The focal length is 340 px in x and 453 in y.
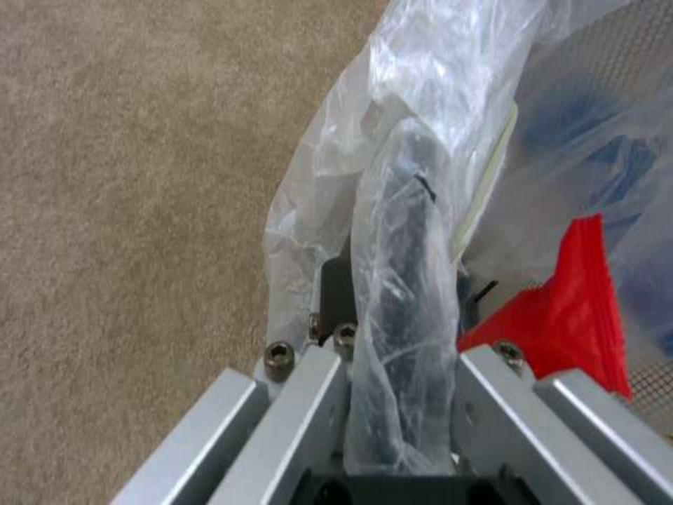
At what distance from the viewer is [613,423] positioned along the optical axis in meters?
0.070

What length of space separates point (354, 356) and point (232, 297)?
259 millimetres

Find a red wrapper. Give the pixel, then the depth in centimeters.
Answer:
[568, 309], 13.4 centimeters

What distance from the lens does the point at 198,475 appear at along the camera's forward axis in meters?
0.063

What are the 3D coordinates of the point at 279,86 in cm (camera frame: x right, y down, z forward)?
(-6.9, -15.2, 41.0)

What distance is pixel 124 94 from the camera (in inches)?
13.95

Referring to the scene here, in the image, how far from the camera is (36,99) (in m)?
0.328

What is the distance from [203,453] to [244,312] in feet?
0.899

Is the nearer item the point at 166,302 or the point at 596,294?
the point at 596,294

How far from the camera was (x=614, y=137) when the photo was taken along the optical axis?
0.171m

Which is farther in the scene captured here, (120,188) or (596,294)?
(120,188)

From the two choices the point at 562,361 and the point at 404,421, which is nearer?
the point at 404,421

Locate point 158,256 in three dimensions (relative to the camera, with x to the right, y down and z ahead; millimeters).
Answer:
(-169, 1, 323)

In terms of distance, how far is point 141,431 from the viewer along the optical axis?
11.16 inches

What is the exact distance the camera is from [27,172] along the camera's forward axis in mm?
309

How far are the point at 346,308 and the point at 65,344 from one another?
0.288 metres

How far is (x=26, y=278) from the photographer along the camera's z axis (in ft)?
0.945
